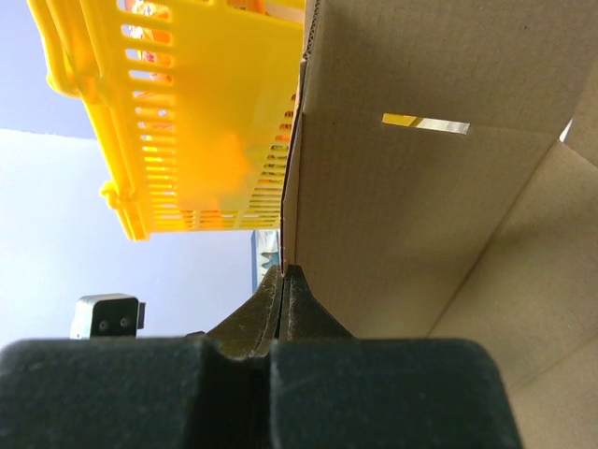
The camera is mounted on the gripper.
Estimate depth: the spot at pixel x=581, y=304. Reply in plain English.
About 15.2cm.
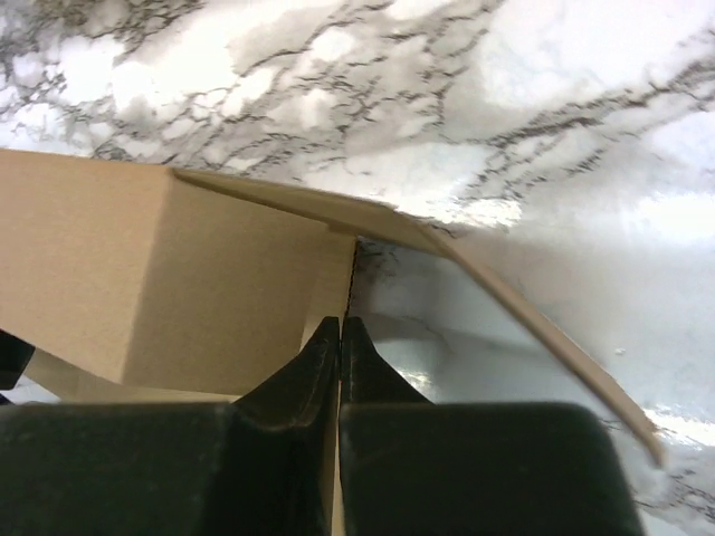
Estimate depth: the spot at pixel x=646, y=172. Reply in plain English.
About 12.9cm.
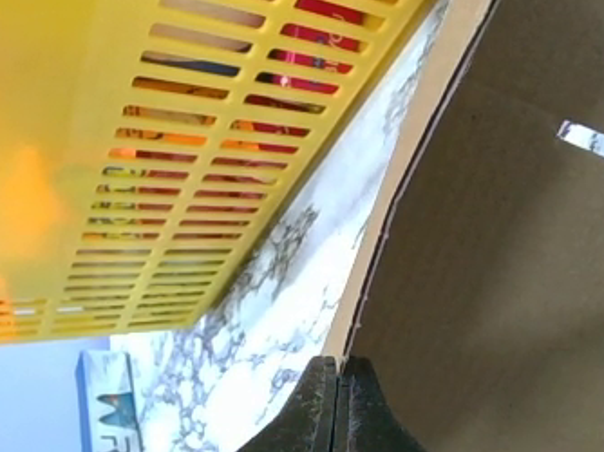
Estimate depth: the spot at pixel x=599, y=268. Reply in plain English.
About 16.5cm.
